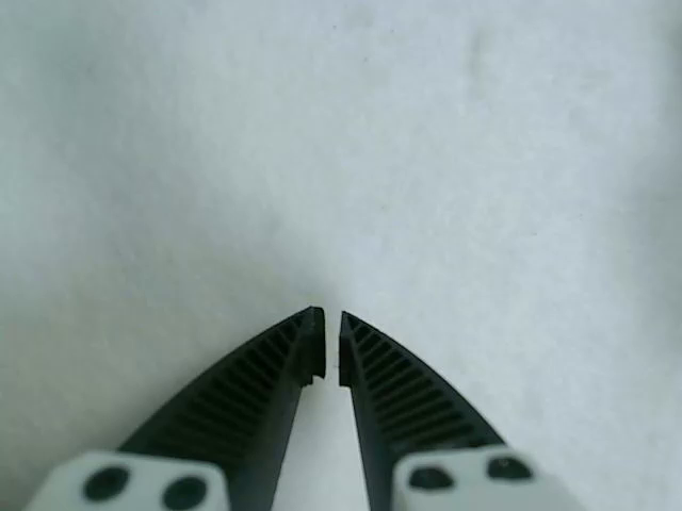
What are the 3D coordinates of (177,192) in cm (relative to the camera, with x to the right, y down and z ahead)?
(-4.9, -1.8, 13.6)

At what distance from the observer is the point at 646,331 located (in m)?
0.138

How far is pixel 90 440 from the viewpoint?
5.10 inches

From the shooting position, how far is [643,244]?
0.459ft

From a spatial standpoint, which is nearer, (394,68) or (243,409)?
(243,409)

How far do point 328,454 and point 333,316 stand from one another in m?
0.037

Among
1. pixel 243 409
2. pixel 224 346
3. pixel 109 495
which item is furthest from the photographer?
pixel 224 346

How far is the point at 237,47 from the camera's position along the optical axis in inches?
5.53

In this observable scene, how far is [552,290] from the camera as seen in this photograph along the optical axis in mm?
138

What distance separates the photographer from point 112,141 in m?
0.137

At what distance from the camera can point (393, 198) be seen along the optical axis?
0.138m

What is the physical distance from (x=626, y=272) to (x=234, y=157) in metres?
0.117

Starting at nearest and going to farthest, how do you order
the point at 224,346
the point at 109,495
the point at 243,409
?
the point at 109,495 → the point at 243,409 → the point at 224,346

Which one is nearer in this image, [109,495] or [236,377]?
[109,495]

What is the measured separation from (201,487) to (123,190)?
0.306ft

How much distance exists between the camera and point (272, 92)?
140 mm

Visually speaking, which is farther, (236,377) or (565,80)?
(565,80)

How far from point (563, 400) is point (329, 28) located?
126 millimetres

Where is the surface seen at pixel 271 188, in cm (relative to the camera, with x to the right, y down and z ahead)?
(-2.3, -1.9, 13.7)

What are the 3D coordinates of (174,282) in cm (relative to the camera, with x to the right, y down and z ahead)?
(-4.9, 0.7, 13.4)

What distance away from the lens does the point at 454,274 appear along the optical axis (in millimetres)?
137

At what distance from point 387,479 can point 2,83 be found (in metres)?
0.148

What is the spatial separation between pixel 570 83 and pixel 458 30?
37 millimetres
